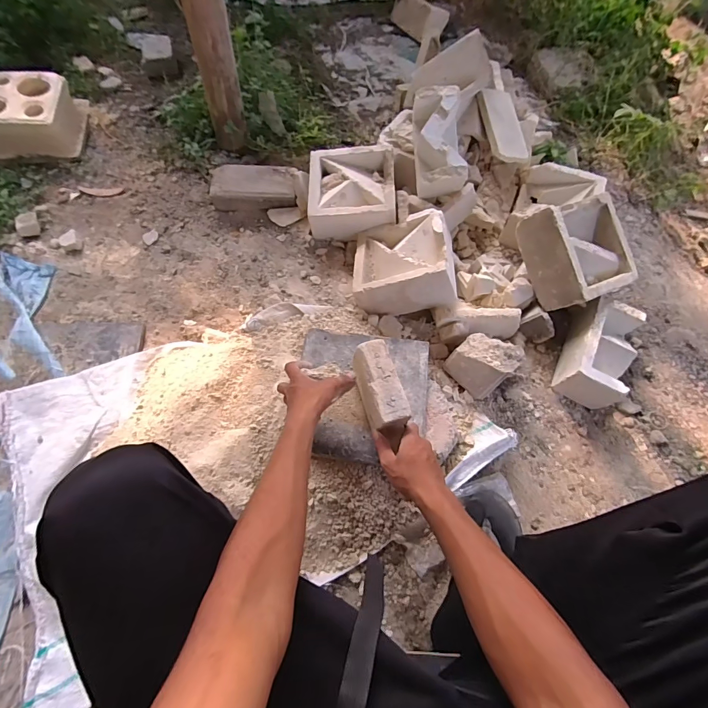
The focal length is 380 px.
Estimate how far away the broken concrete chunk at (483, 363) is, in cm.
75.0
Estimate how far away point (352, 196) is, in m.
0.864
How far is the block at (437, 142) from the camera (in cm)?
85.7
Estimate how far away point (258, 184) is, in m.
0.931
